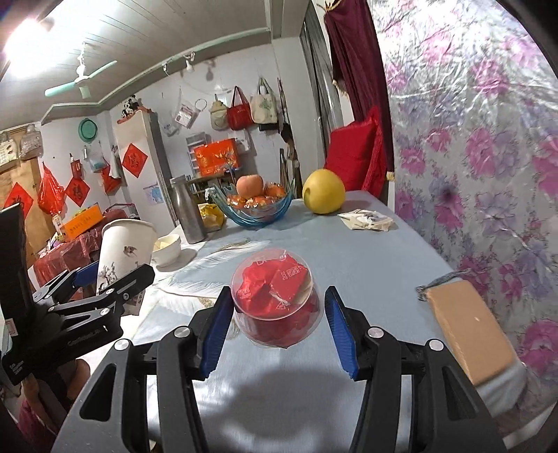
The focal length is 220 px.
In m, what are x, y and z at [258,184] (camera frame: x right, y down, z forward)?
(-0.063, -0.152, 0.610)

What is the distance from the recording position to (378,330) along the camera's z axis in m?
0.077

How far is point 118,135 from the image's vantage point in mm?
1883

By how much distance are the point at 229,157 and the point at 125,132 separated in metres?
1.436

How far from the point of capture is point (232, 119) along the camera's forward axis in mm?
2108

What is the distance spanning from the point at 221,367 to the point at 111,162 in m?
3.089

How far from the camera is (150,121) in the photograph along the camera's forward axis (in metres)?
1.973

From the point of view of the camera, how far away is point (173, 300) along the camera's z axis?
381 mm

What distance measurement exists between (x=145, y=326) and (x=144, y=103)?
9.812 feet

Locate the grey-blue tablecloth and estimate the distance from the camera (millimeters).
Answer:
[349,265], 385 millimeters

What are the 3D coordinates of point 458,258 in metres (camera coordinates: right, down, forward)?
(0.442, 0.052, 0.395)

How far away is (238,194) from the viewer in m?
0.630

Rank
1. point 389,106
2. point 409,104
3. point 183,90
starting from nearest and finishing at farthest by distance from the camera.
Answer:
point 409,104 → point 389,106 → point 183,90

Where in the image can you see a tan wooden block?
[467,328]

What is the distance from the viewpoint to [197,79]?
1952mm

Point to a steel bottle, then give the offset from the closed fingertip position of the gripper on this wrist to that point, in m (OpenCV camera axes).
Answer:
[187,213], offset (-0.280, -0.108, 0.469)

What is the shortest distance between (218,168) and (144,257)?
2150mm

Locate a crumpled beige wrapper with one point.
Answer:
[366,220]

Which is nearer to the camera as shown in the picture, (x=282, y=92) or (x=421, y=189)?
(x=421, y=189)

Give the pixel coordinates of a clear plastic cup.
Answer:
[277,300]

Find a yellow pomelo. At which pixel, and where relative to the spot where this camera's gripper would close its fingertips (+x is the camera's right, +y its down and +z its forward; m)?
[323,192], offset (0.120, -0.161, 0.452)

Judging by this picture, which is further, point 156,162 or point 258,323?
point 156,162

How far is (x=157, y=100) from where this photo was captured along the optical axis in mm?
2011
